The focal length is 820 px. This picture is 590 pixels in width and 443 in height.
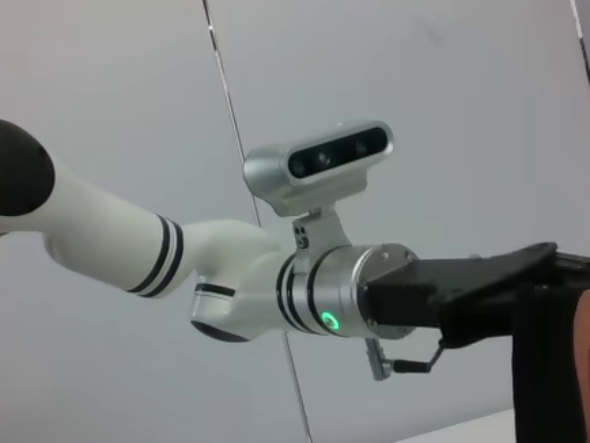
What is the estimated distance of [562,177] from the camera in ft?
3.131

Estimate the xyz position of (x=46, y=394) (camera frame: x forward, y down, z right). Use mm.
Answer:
(863, 182, -259)

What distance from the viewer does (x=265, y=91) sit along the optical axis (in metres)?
0.907

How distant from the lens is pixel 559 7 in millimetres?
957

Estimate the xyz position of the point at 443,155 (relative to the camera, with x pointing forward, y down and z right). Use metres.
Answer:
(0.934, -0.075, 0.169)

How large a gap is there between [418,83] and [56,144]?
15.74 inches

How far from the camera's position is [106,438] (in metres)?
0.871

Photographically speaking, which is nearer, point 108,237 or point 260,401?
point 108,237

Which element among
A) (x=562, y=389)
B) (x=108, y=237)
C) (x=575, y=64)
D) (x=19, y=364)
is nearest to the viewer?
(x=562, y=389)

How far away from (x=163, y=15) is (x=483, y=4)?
0.358m

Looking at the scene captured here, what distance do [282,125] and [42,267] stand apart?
29.6 centimetres

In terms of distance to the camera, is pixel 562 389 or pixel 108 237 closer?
pixel 562 389

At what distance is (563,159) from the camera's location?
0.955 m

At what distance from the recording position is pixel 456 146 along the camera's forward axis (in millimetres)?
937

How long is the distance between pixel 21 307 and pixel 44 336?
1.49 inches

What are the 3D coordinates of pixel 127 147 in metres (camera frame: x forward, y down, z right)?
(0.882, -0.079, -0.178)

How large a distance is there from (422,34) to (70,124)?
0.399m

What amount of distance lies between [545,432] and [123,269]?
0.325 metres

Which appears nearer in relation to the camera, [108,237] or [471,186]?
[108,237]

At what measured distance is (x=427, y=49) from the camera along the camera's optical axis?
36.79 inches

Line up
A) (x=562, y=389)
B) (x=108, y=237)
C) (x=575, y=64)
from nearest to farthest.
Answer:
(x=562, y=389) < (x=108, y=237) < (x=575, y=64)

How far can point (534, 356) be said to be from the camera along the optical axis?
14.64 inches

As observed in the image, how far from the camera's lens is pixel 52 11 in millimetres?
876
